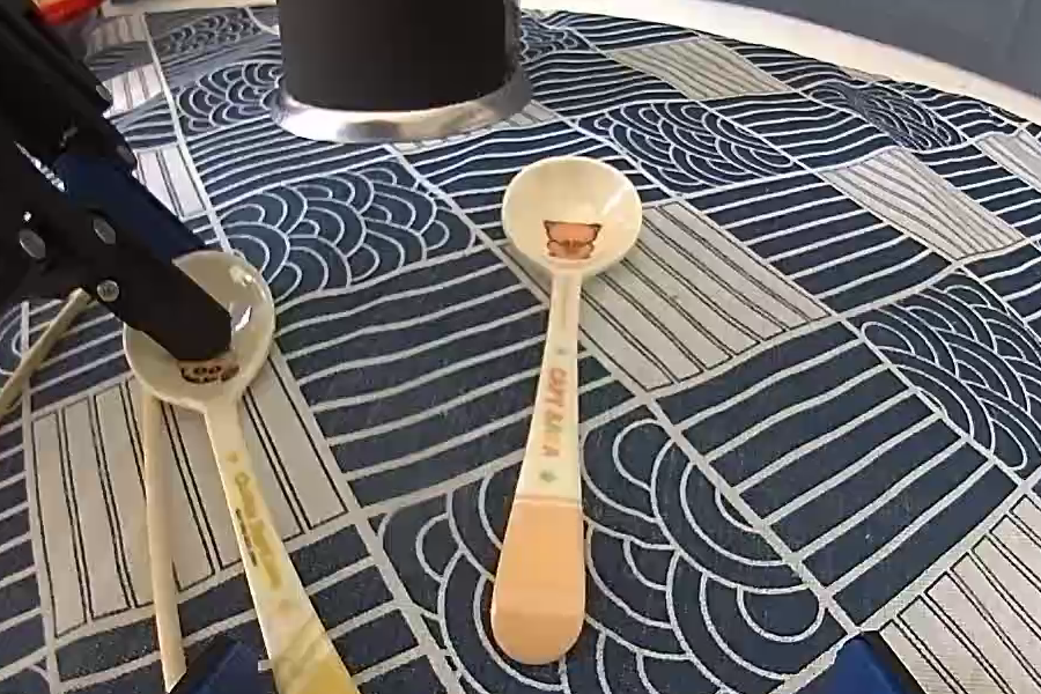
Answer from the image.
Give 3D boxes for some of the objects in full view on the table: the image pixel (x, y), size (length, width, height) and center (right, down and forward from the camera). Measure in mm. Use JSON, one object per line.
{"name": "white spoon", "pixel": [575, 219], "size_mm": [154, 40, 16], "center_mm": [13, 1, 173]}

